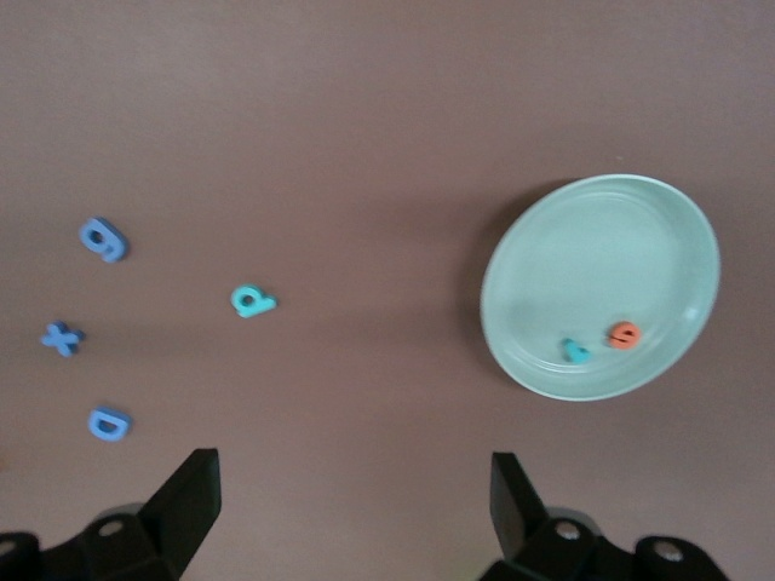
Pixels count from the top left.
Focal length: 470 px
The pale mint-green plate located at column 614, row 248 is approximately 19.7 cm in width.
